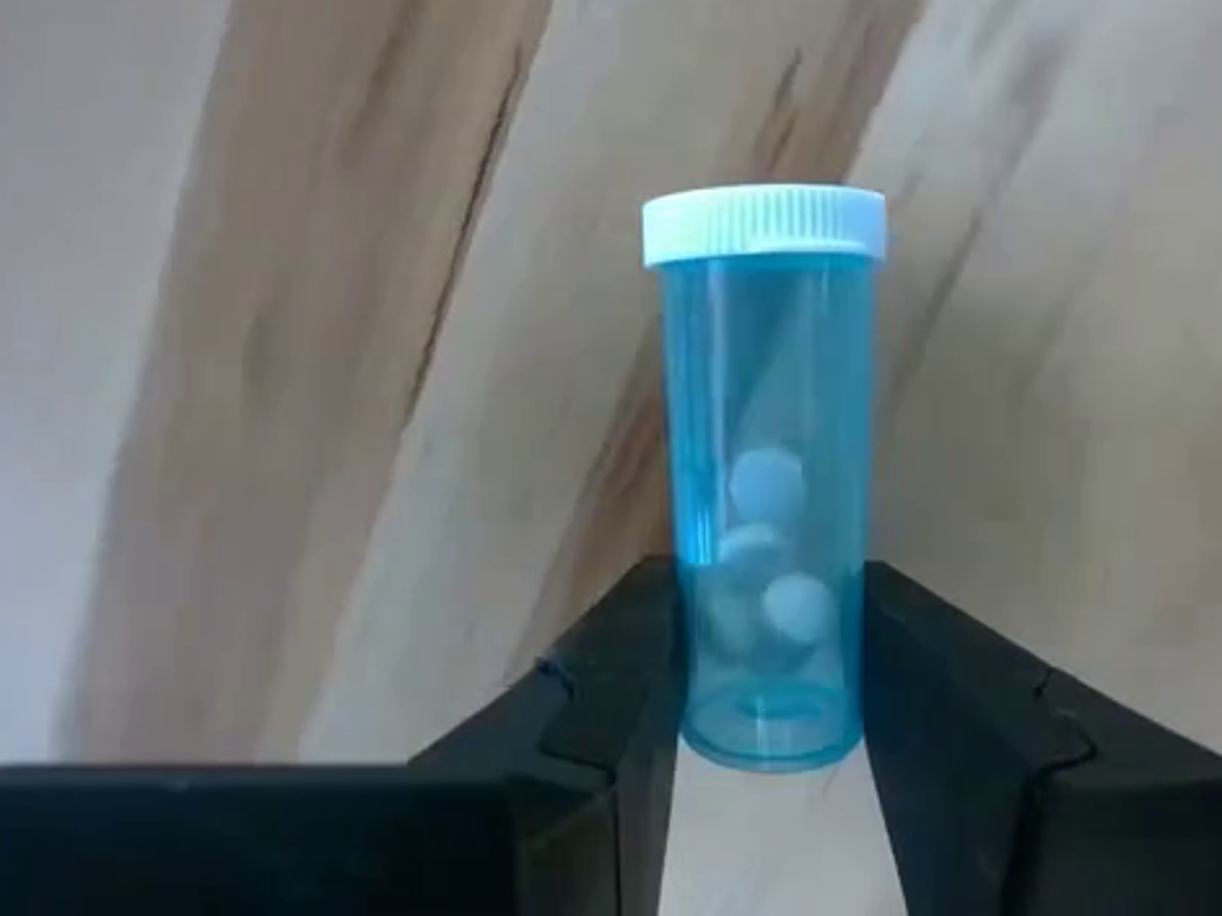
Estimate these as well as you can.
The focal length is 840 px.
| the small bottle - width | 0.022 metres |
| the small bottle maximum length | 0.062 metres |
